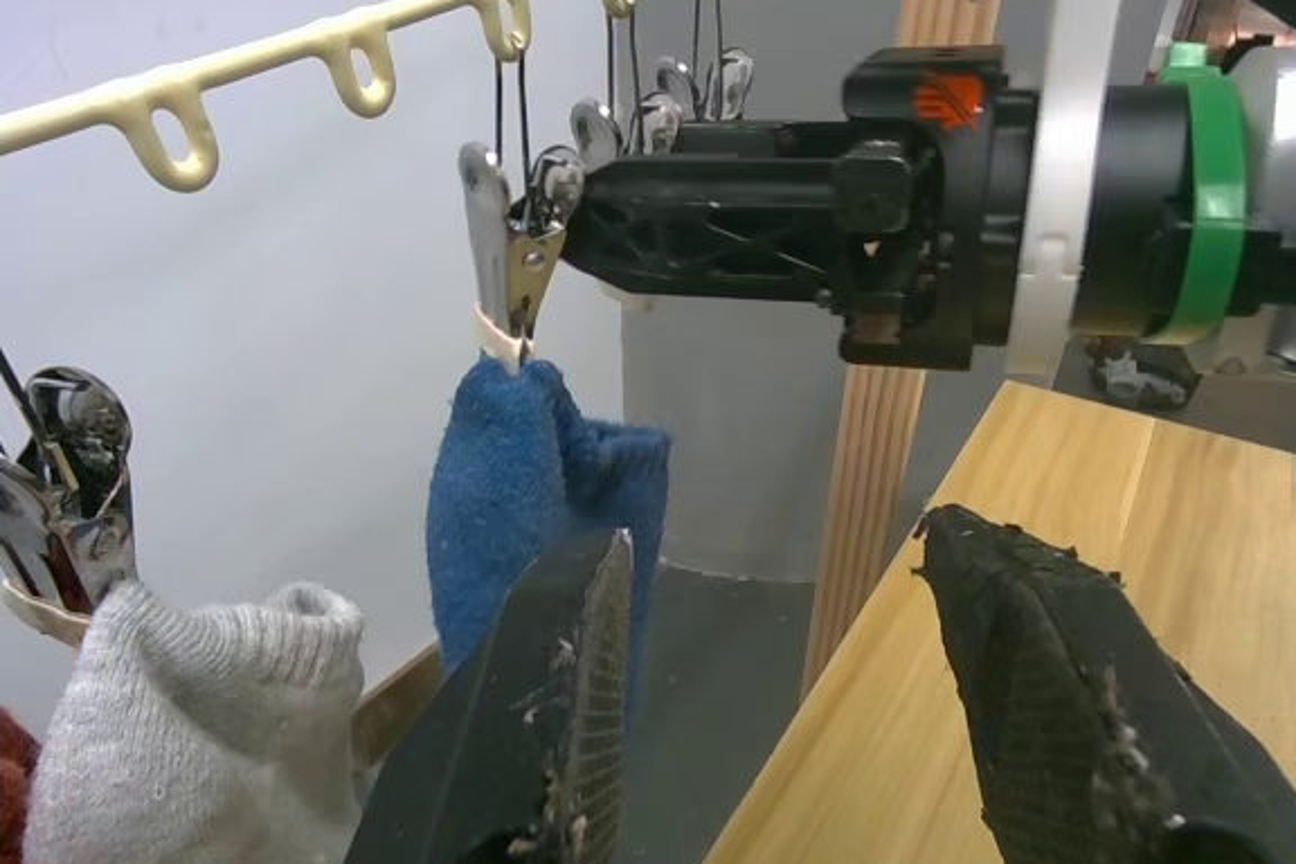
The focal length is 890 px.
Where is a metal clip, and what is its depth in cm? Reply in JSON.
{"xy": [68, 520], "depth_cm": 12.8}
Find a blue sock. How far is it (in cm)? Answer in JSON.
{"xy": [532, 475], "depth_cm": 18.4}
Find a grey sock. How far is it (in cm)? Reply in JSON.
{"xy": [192, 797], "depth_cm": 14.5}
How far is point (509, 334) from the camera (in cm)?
17.4
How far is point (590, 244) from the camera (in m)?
0.18
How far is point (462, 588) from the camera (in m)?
0.19
